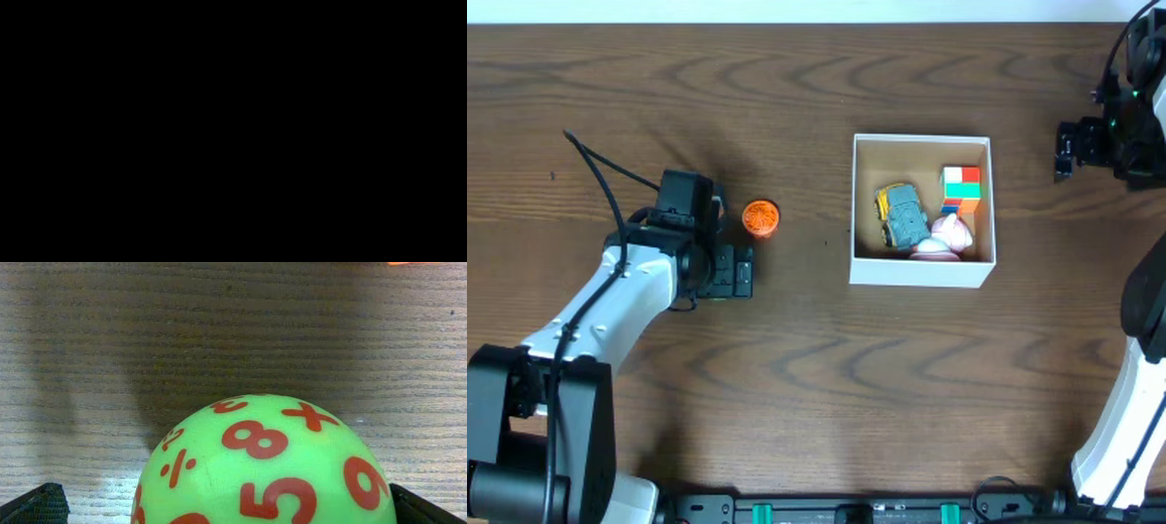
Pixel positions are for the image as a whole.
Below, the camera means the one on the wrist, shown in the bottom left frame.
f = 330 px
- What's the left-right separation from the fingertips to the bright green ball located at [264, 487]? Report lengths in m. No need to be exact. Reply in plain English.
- In the left-right direction, the bright green ball located at [264, 487] is displaced from the claw by 0.01 m right.
